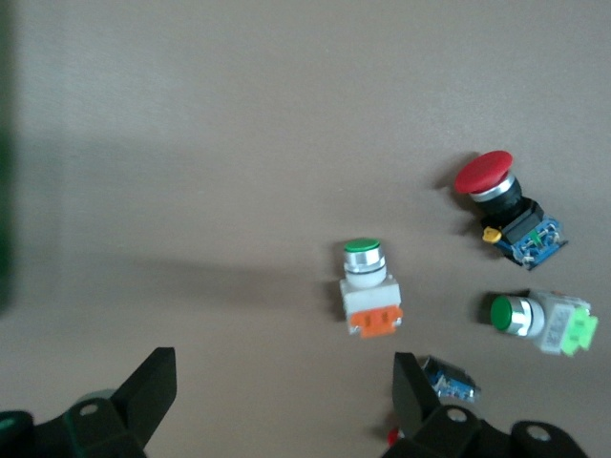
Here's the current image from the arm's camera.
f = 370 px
Does point <309, 444> fall at a range of less than 20cm from the camera? (Y/N)
N
Does point <318, 189> fall at a range of less than 60cm from the camera? (Y/N)
Y
Does point <182, 158> fall at a range of less than 40cm from the camera? (Y/N)
Y
Does point <193, 131> fall at a range of less than 50cm from the camera? (Y/N)
Y
Does point <0, 156> fall at a range of less than 43cm from the camera? (Y/N)
Y
Does point <267, 166> fall at a range of less than 14cm from the camera? (Y/N)
N
Next, the distance between point <441, 253> and point <309, 444>.
approx. 19cm
